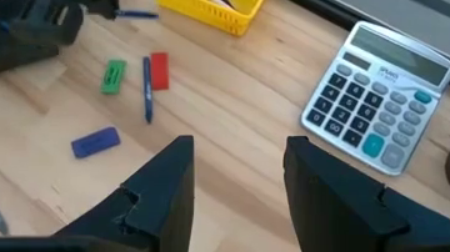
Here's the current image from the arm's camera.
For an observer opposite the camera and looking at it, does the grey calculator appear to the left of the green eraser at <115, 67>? Yes.
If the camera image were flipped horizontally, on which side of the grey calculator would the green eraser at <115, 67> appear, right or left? Right.
